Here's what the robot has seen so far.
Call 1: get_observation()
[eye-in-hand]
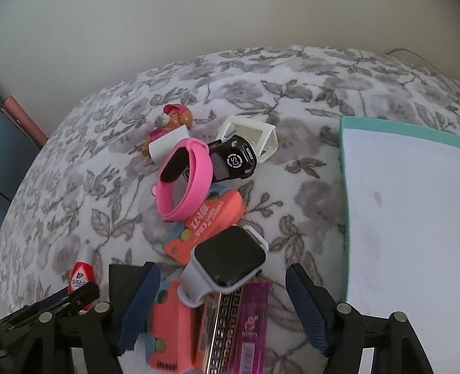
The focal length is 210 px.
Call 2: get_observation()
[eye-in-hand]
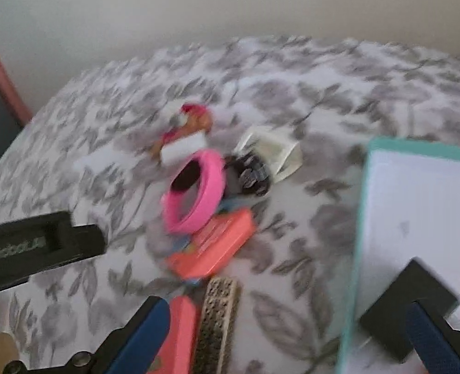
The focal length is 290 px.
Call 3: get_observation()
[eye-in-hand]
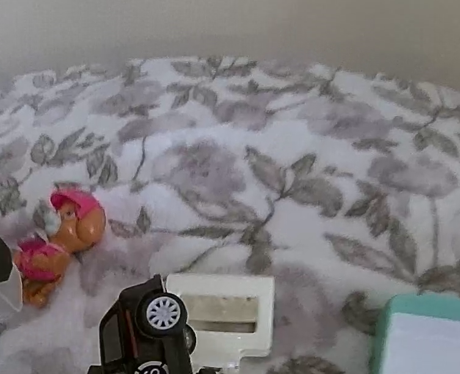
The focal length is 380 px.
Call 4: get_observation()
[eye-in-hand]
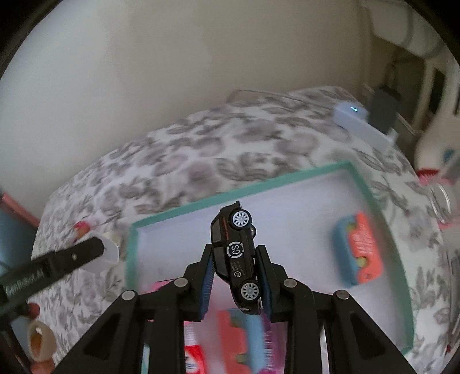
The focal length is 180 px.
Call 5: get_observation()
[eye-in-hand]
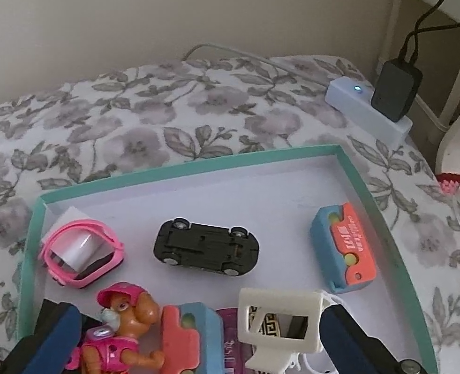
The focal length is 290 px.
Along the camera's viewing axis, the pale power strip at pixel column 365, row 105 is 0.32 m out.
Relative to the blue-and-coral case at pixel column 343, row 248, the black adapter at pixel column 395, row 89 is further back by 0.07 m.
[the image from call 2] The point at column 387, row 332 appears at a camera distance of 0.12 m.
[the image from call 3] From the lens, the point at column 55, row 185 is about 0.28 m away.
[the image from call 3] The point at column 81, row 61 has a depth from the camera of 0.48 m.
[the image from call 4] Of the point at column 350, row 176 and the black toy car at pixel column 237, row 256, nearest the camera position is the black toy car at pixel column 237, row 256.
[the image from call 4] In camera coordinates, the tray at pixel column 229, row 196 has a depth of 0.20 m.
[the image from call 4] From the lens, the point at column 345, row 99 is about 0.27 m away.
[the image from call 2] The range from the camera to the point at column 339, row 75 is 0.32 m.
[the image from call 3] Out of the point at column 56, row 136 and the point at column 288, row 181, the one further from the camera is the point at column 56, row 136.
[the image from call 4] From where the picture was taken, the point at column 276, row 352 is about 0.12 m away.
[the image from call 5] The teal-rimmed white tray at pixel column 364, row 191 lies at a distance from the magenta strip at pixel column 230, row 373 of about 0.18 m.
